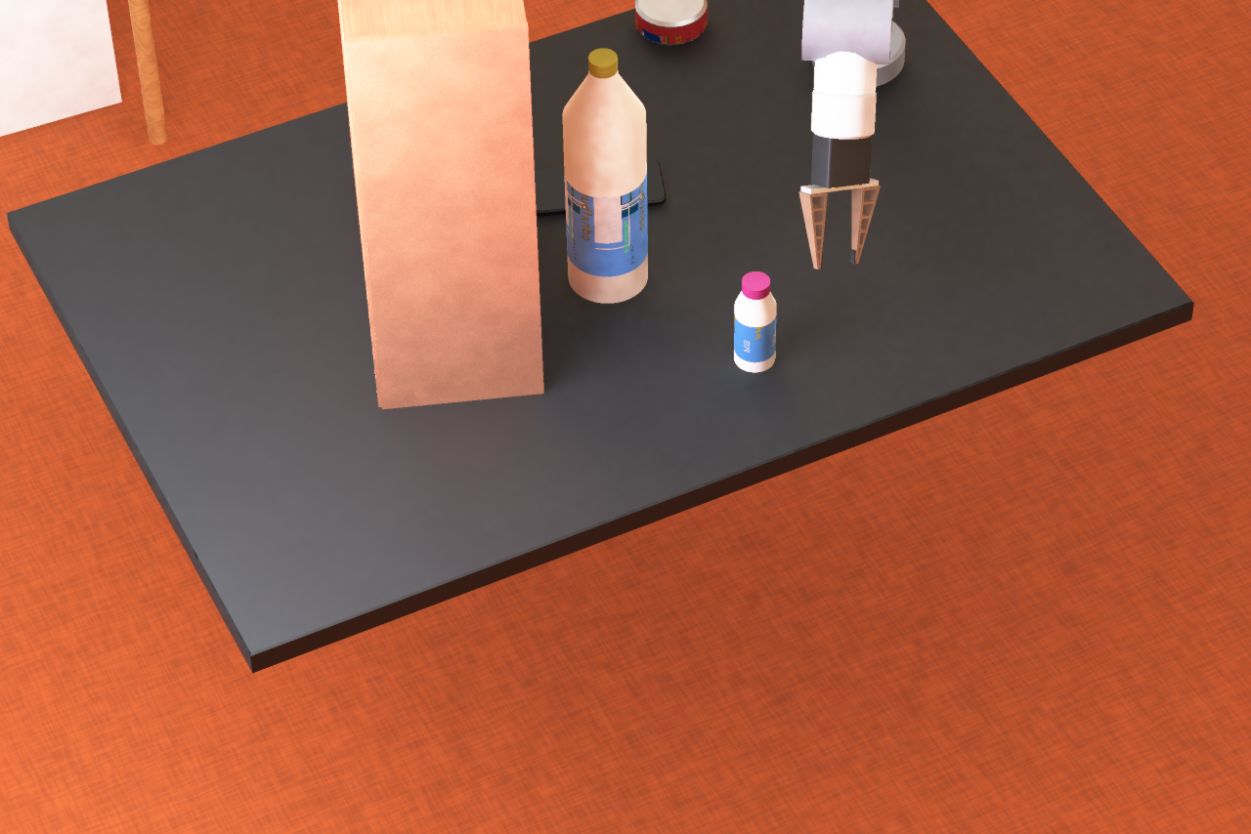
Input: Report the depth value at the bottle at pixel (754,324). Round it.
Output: approximately 3.6 metres
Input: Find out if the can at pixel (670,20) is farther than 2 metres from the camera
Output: yes
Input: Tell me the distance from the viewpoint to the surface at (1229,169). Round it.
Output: approximately 5.0 metres
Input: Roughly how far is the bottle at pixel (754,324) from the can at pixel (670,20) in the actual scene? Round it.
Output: approximately 0.6 metres
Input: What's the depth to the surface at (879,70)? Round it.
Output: approximately 4.0 metres
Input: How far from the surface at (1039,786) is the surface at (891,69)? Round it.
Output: approximately 0.9 metres
